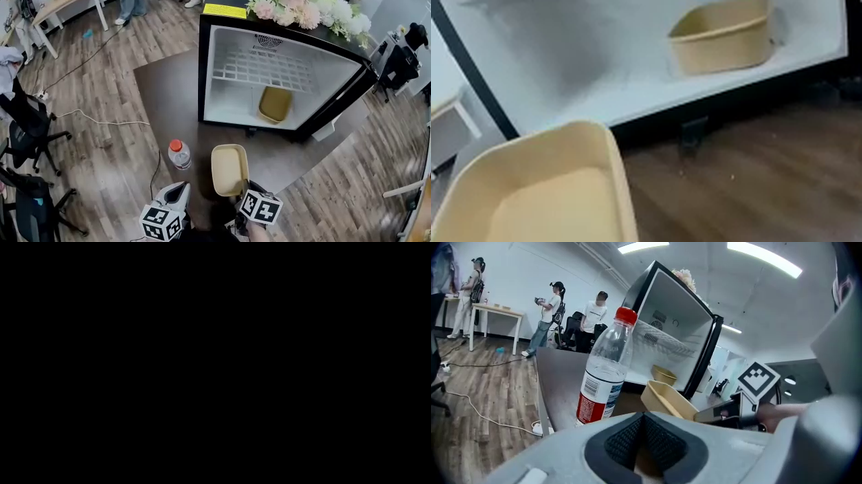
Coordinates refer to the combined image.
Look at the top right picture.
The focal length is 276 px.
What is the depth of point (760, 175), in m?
0.235
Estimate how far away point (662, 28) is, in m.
0.436
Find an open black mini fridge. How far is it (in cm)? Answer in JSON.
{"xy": [556, 28], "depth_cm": 43.4}
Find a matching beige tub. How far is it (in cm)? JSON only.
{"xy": [721, 31], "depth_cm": 25.1}
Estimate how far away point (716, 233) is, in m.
0.206
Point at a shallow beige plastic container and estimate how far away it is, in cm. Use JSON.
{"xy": [522, 239], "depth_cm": 16.7}
